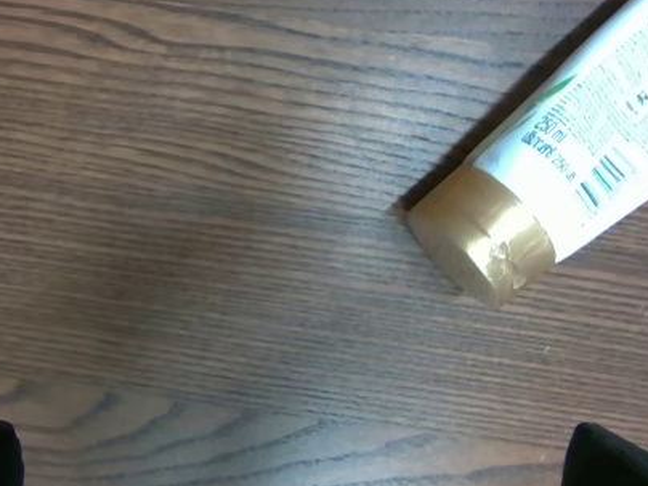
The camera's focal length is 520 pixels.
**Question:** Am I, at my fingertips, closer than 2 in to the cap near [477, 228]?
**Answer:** nope

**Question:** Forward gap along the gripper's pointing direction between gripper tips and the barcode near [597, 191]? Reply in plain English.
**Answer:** The fingertips would draw level with the barcode near [597, 191] after a forward move of 9.3 cm.

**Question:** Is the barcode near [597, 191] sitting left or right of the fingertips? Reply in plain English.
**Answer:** Horizontally, the barcode near [597, 191] is offset from the gripper to the right.

